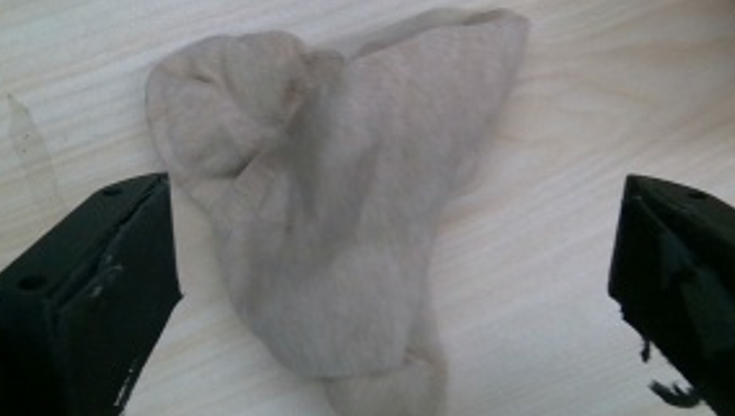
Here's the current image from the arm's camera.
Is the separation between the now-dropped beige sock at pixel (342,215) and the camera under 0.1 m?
No
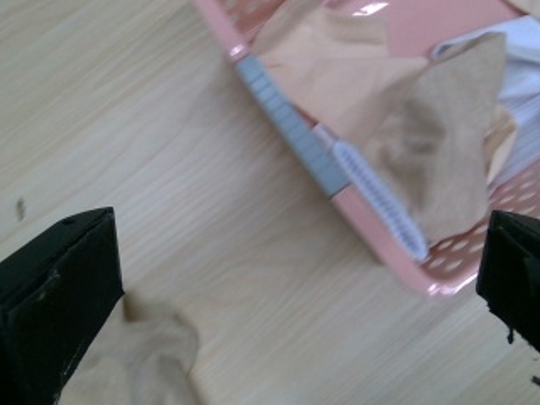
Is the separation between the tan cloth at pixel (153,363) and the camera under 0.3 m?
Yes
